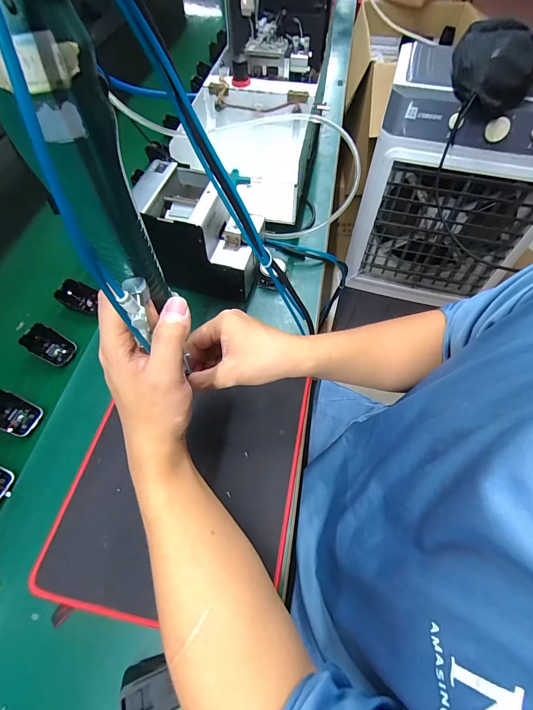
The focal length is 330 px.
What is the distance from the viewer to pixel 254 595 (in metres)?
0.254

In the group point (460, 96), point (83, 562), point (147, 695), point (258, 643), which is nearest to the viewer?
point (258, 643)

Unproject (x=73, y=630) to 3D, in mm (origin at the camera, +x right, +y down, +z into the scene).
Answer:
(-197, 282, 339)

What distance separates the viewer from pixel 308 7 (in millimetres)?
629

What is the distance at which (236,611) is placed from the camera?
0.237m

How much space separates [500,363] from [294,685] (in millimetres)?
278

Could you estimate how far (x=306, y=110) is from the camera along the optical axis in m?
0.604

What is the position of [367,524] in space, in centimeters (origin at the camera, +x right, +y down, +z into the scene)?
(10.4, 17.3, 33.9)

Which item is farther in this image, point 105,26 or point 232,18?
point 105,26

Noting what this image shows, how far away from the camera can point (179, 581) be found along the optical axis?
0.242 m

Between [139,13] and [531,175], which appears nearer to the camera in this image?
[139,13]

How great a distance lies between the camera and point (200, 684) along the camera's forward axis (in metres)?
0.217

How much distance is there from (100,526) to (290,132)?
727mm

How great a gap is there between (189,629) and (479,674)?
17.6 cm

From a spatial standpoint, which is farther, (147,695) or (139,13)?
(147,695)

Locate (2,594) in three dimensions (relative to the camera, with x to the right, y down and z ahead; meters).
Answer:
(-0.281, 0.255, 0.354)

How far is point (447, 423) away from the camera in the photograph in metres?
0.268

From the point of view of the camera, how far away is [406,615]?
23.5cm

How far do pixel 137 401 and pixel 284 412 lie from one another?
0.250m

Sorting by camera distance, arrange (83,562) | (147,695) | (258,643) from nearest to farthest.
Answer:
1. (258,643)
2. (147,695)
3. (83,562)

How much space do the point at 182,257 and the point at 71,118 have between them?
34.3cm

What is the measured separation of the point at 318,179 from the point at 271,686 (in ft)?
2.608

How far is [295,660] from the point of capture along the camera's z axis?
0.828ft
